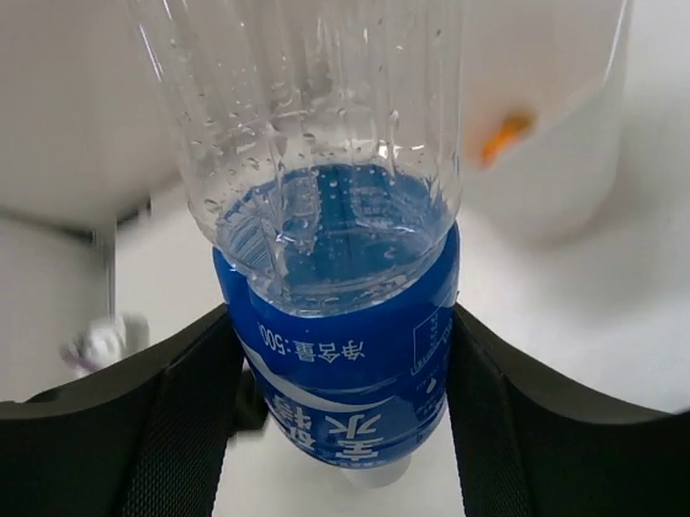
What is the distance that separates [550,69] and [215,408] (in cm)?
43.8

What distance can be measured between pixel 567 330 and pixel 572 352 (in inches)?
0.95

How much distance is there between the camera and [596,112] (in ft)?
0.970

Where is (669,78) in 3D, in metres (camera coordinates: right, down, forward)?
(0.362, -0.202, 0.517)

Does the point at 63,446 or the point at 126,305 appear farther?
the point at 126,305

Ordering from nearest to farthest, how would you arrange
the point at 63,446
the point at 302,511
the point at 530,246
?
the point at 63,446 → the point at 530,246 → the point at 302,511

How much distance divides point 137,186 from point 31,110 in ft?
0.793

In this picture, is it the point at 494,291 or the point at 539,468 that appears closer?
the point at 539,468

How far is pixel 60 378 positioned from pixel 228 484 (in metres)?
0.432

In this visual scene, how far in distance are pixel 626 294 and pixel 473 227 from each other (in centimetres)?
19.0

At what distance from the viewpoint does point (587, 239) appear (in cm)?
52.6

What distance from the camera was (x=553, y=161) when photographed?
1.098ft

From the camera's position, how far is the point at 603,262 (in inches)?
20.19

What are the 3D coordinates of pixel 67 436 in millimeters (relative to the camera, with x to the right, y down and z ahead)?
(-36, 23, 63)

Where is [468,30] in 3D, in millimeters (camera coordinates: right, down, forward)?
(106, -195, 405)

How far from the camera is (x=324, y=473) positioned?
0.636 metres

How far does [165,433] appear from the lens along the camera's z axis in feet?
0.303

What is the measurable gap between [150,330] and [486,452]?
0.895m

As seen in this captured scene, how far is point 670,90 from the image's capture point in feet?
1.685

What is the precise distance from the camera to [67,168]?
83.4 centimetres

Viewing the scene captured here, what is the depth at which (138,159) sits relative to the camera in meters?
0.851

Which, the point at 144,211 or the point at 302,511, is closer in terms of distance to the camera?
the point at 302,511

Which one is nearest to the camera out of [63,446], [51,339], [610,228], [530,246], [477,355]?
[63,446]
